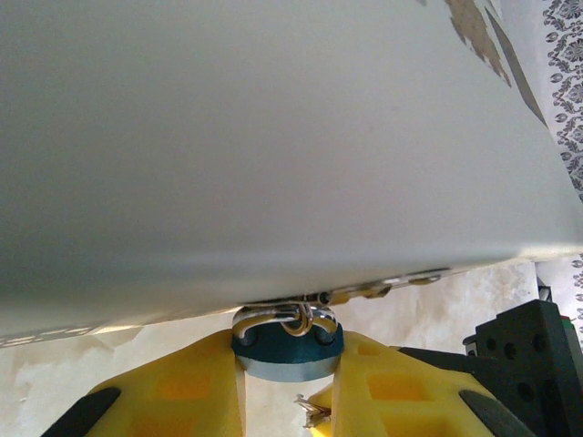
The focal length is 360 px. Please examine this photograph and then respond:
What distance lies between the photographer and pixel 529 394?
0.411 ft

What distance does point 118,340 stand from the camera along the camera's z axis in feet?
0.454

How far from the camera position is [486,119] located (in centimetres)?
8.8

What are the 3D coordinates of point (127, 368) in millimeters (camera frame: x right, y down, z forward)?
(-62, 58, 141)

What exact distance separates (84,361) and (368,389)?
0.112m

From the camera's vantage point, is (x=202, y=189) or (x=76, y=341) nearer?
(x=202, y=189)

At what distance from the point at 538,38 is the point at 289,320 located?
26.19 inches

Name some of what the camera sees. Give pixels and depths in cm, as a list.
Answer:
- padlock (273, 353): 7.8 cm

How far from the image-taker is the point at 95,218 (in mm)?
38

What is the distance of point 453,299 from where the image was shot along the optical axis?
34.8 centimetres

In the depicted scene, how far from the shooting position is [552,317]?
13.6 cm

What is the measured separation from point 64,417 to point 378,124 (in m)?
0.070

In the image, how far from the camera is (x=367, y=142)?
0.059 m

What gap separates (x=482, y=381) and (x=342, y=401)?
8.3 centimetres

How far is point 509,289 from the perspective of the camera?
18.34 inches

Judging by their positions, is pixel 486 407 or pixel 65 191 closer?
pixel 65 191

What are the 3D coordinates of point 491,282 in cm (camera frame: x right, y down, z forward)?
(24.5, 7.3, 42.2)

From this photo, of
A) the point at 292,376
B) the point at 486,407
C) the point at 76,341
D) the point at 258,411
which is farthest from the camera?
the point at 258,411
